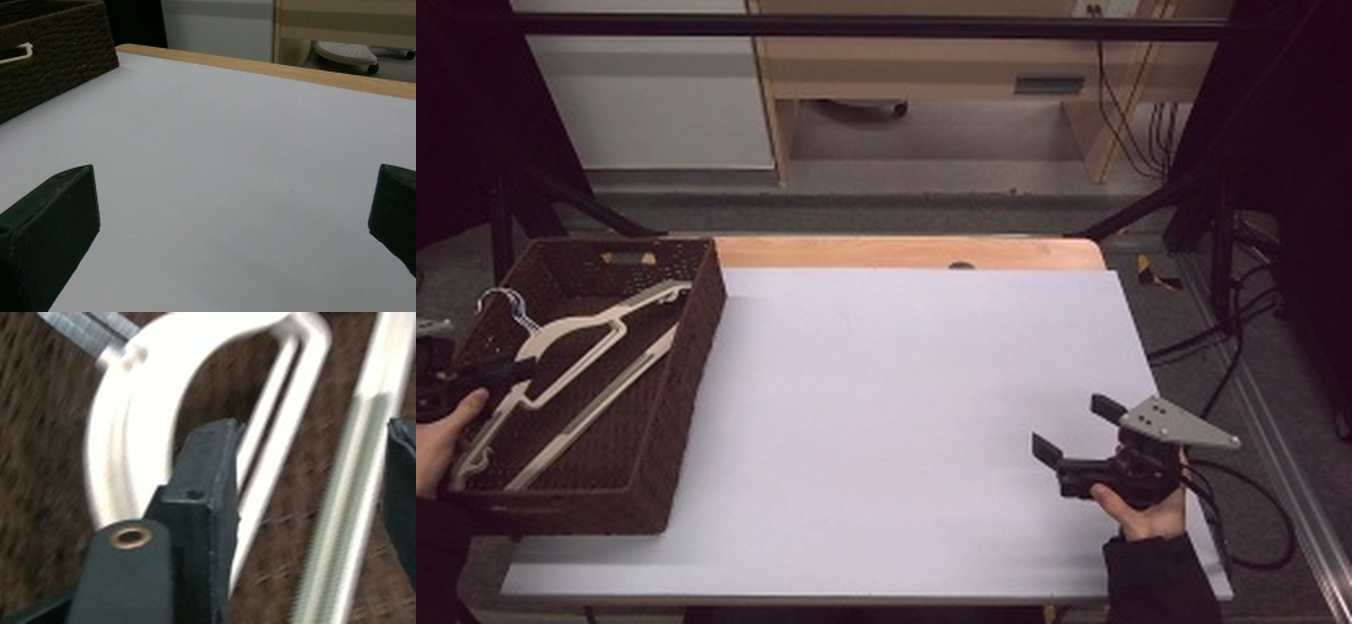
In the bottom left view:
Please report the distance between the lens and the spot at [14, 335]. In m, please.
0.216 m.
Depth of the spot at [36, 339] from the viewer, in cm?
25.6 cm.
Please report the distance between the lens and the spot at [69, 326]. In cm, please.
30.1 cm.
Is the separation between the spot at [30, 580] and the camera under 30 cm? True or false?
True.
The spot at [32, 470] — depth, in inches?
9.3 in.
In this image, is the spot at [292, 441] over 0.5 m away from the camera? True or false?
False.
